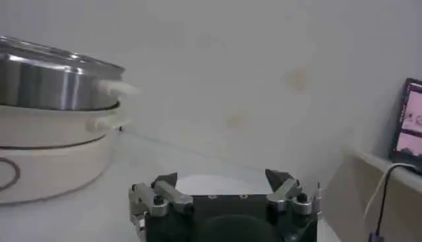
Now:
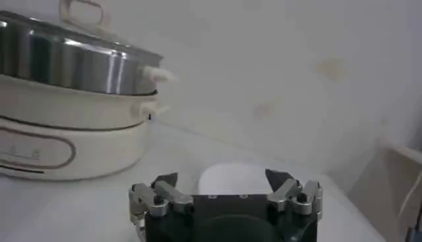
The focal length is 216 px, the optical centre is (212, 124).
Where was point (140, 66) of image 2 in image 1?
[95, 81]
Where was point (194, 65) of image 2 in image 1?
[165, 76]
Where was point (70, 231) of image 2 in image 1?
out of view
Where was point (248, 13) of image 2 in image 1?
[217, 25]
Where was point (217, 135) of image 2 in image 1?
[190, 145]
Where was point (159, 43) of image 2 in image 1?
[130, 54]
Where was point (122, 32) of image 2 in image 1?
[92, 42]
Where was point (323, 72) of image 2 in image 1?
[291, 82]
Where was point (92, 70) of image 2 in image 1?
[42, 86]
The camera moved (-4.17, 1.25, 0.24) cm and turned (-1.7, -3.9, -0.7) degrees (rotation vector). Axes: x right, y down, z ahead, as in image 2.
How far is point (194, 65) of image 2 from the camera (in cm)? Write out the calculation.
Same point in image 1: (165, 76)
Lens distortion: small
Corrected for the turn = (165, 76) rotated by (1.7, 3.9, 0.7) degrees = (181, 69)
Disparity in x = 181 - 194 = -13 px
Pixels from centre = 181 - 212 = -31 px
Depth = (focal length * move right - pixels from centre * move ahead) / disparity = (216 * (-4.17) - (-31) * 0.24) / (-13) = (-900.72 - (-7.44)) / (-13) = -893.28 / (-13) = 68.7 cm
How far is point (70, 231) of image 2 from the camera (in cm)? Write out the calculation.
Same point in image 1: out of view, so can't triangulate
Depth ~ 25.8 cm
